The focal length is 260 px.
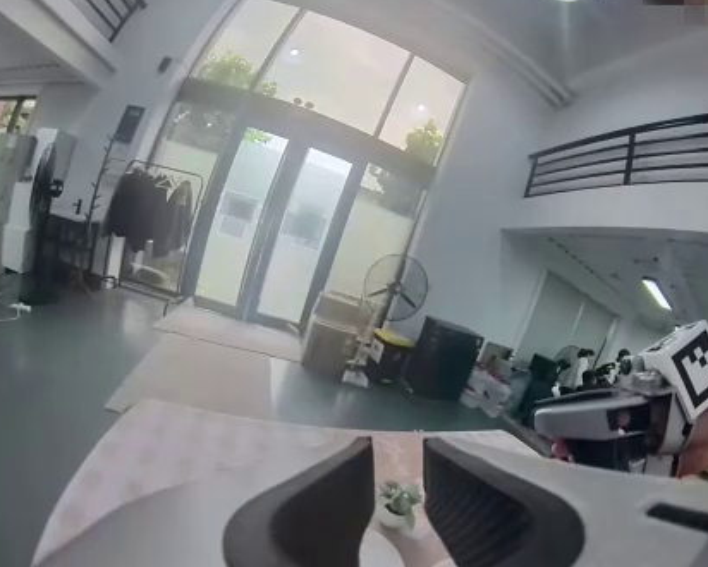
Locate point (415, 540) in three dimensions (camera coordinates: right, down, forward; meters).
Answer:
(0.089, 0.438, 0.307)

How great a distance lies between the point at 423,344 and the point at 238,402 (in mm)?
1998

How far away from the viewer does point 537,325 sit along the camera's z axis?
3.665 metres

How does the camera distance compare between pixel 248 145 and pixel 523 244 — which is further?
pixel 523 244

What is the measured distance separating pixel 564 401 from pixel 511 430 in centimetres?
322.9

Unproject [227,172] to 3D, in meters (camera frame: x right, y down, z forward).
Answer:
(-1.501, -1.312, 2.871)

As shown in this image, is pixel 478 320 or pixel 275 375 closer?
pixel 275 375

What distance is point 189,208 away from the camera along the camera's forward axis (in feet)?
8.531

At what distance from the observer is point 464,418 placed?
238.2 centimetres

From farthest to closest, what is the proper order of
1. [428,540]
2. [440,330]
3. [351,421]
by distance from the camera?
[440,330]
[351,421]
[428,540]

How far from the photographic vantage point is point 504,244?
3.353 meters

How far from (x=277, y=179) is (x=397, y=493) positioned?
326.8 centimetres

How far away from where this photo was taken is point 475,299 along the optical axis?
336.4 cm

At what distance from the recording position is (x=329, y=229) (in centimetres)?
322.7

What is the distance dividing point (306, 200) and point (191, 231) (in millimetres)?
1411

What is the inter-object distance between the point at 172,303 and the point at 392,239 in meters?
2.819

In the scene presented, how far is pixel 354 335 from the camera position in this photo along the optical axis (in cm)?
260.0

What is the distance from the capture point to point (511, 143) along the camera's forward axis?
317.7 centimetres

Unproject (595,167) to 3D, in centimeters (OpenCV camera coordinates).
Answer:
(275.3, -147.2, 213.6)

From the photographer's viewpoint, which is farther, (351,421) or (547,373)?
(547,373)

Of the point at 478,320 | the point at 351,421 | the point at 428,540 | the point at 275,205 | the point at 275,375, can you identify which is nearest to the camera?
the point at 428,540

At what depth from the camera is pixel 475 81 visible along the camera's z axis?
120.05 inches

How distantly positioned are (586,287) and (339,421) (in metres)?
5.100
